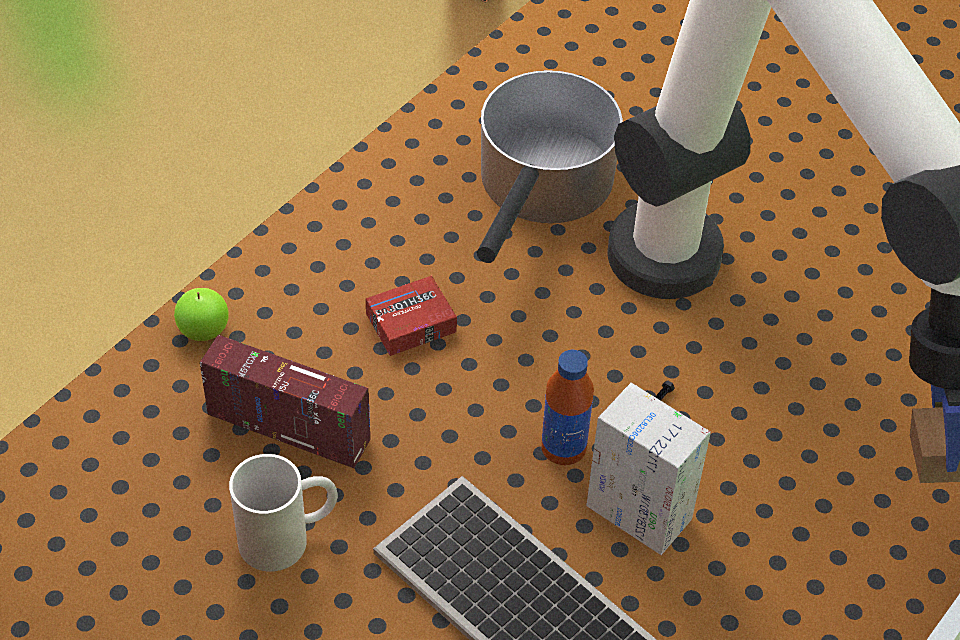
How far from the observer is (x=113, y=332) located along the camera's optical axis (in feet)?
9.788

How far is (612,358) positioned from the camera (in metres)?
2.011

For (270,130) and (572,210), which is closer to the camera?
(572,210)

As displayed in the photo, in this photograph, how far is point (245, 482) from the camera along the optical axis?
5.902ft

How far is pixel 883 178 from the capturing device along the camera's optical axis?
2203 mm

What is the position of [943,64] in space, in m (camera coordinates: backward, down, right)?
(-2.340, -0.338, 0.613)

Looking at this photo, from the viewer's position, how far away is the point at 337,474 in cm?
190.1

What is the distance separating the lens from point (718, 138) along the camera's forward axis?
191.0cm

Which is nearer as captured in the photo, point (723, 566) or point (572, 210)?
point (723, 566)

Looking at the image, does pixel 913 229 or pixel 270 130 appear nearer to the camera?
pixel 913 229

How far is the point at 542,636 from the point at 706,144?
1.818ft

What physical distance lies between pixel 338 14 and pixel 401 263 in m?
1.526

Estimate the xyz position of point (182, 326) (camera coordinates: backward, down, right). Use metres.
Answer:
(-1.981, 0.007, -0.333)

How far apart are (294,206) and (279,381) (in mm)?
352

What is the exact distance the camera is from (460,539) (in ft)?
6.014

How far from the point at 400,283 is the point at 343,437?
0.270m

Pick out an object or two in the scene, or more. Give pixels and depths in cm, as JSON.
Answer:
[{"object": "bottle", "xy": [567, 410], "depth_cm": 183.9}, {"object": "mug", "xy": [278, 527], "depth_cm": 176.3}]

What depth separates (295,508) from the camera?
1762mm
